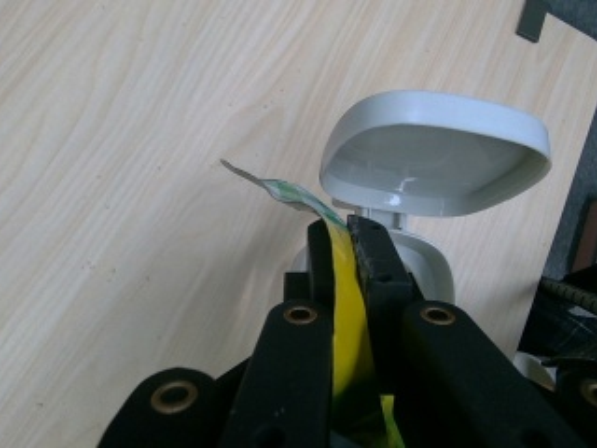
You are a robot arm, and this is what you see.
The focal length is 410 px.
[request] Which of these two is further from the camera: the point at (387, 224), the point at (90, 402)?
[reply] point at (90, 402)
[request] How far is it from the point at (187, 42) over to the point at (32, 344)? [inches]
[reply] 9.1
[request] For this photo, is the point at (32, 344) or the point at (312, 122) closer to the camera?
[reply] point at (32, 344)
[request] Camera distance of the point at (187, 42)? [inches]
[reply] 12.0
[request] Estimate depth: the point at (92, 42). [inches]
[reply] 11.6
